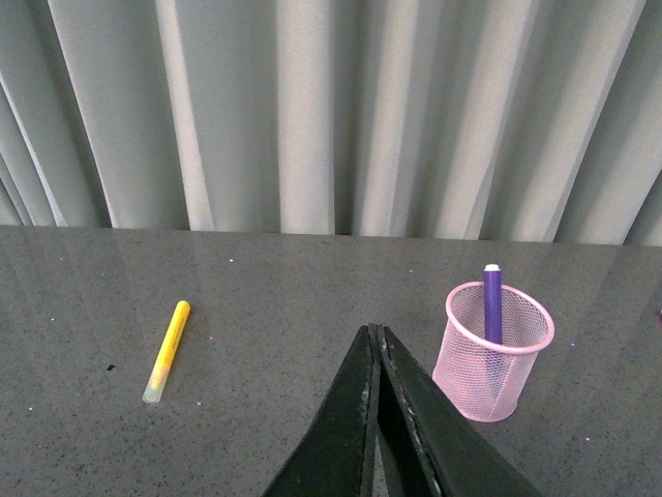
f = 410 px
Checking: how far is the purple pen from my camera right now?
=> about 0.372 m
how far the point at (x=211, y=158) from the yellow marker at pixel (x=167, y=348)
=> about 0.281 m
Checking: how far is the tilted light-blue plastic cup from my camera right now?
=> not in view
